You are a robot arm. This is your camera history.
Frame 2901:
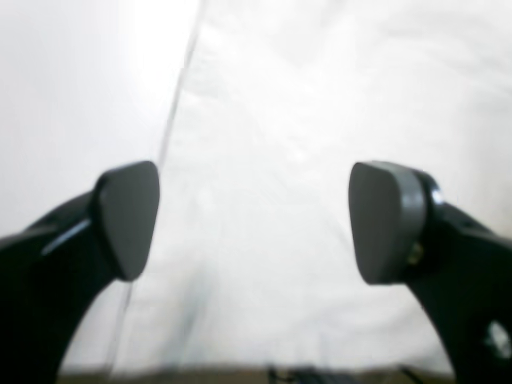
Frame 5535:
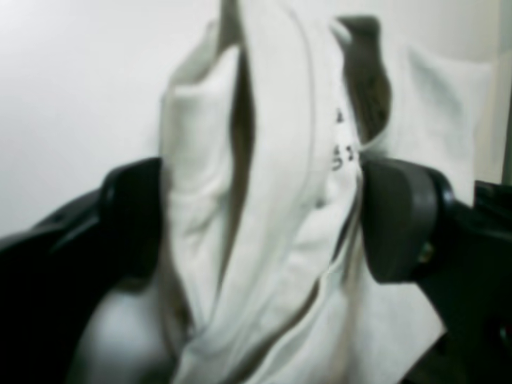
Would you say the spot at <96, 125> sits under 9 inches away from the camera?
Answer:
yes
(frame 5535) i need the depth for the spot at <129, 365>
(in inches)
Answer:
4.4
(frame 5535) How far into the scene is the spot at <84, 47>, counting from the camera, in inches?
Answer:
3.8
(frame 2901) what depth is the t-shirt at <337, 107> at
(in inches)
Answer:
10.1
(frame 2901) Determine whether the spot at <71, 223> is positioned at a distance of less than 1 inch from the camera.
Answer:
no
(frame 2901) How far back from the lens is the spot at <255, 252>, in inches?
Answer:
9.7
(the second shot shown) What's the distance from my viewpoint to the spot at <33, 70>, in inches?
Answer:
3.5
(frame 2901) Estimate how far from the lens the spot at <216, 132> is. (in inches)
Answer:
8.8
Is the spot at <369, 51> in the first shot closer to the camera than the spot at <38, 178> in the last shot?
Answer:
no
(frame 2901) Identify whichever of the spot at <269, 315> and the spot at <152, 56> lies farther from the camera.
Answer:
spot at <269, 315>
